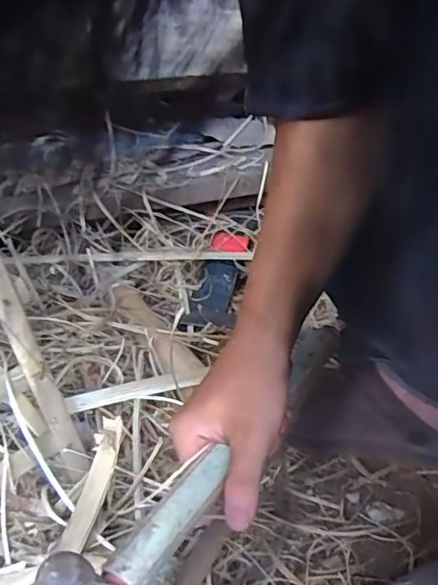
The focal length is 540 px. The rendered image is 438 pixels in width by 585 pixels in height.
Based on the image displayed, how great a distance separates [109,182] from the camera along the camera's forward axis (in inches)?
34.78

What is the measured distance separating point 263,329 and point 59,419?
20.1 centimetres

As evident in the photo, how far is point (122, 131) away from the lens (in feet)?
3.320

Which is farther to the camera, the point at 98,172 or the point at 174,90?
the point at 174,90

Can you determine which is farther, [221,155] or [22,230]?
[221,155]

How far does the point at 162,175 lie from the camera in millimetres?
915

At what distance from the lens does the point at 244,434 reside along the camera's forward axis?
312 millimetres

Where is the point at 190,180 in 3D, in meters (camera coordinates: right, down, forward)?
(-0.046, -0.181, 0.906)

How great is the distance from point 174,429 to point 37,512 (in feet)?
0.491

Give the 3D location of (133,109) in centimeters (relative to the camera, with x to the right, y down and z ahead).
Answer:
(-16.7, -35.2, 109.2)

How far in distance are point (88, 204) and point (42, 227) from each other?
0.078m

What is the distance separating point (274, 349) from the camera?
33.7 cm

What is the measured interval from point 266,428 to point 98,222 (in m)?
0.622

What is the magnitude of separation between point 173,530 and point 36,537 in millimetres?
168

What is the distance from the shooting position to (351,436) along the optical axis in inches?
21.45

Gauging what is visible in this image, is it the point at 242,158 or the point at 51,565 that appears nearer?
the point at 51,565

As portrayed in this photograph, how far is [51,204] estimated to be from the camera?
0.854m

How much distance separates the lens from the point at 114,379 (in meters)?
0.568

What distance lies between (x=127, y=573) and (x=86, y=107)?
3.260 ft

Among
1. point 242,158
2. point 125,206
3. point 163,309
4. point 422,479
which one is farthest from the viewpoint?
point 242,158

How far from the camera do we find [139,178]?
0.901 m

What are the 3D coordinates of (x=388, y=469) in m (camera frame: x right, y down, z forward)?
(0.168, 0.176, 0.521)

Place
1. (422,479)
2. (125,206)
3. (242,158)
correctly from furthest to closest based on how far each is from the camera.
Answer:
1. (242,158)
2. (125,206)
3. (422,479)
